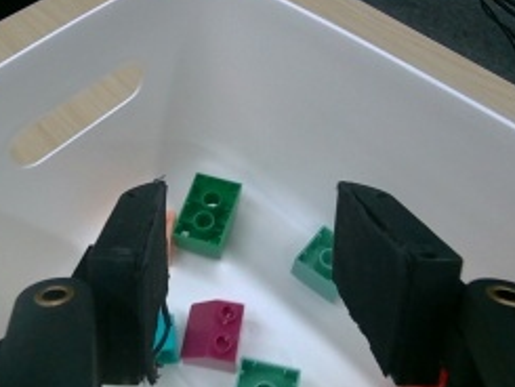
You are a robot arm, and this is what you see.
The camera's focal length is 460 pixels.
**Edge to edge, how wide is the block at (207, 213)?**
The block at (207, 213) has a width of 33 mm.

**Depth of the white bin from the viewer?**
The camera sees the white bin at a depth of 261 mm.

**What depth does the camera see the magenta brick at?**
From the look of it, the magenta brick is 240 mm from the camera.

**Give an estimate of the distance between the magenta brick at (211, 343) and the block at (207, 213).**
The 3D distance between the magenta brick at (211, 343) and the block at (207, 213) comes to 81 mm.

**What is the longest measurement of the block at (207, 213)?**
From one end to the other, the block at (207, 213) is roughly 50 mm.

